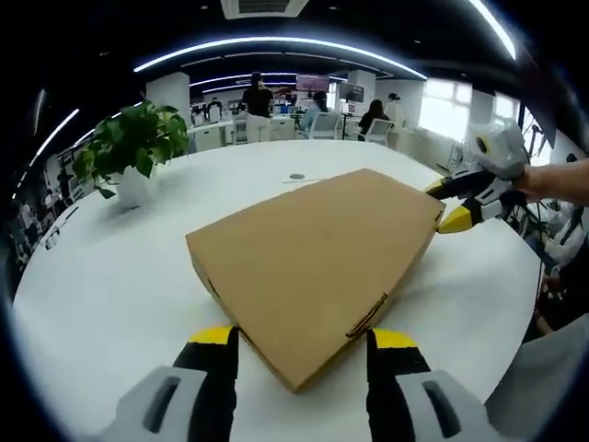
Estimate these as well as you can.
the shoe box seen at 317,257 depth from viewpoint: 5.2in
pixel 239,223 depth from viewpoint: 6.2in
depth reading for pixel 322,244: 5.6in
direct distance pixel 426,105–the shoe box seen at 317,257: 218.0in
depth reading for pixel 366,233: 6.1in
nearer of pixel 441,290 and pixel 306,321: Pixel 306,321
